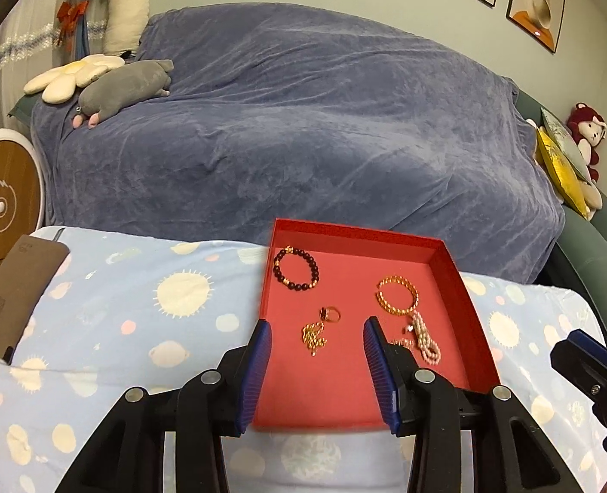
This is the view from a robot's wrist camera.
Order the red tray at (468, 303) and the point at (378, 47) by distance to the camera: which is closest?
red tray at (468, 303)
What's the depth to the blue-covered sofa at (296, 144), in centimeters? Leave out the unit.
68.7
How far away does the point at (252, 139) sit from the point where this was shot, in centimeters? Leave out the unit.
68.0
How far from the camera would you say the point at (284, 314) is, in centimeters? Leave out the unit.
28.6
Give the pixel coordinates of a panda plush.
Not in view.
